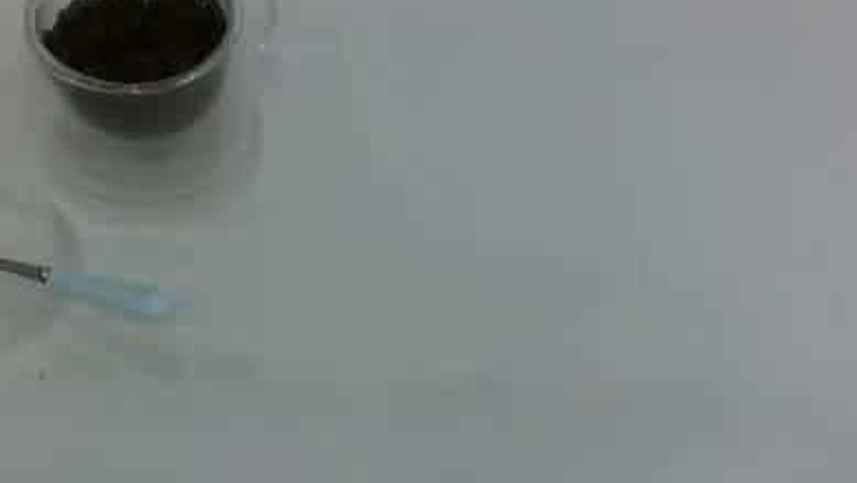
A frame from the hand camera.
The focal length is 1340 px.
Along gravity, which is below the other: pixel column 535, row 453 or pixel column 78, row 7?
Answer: pixel column 535, row 453
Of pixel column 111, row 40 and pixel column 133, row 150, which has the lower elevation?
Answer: pixel column 133, row 150
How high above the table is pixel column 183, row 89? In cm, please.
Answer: 6.7
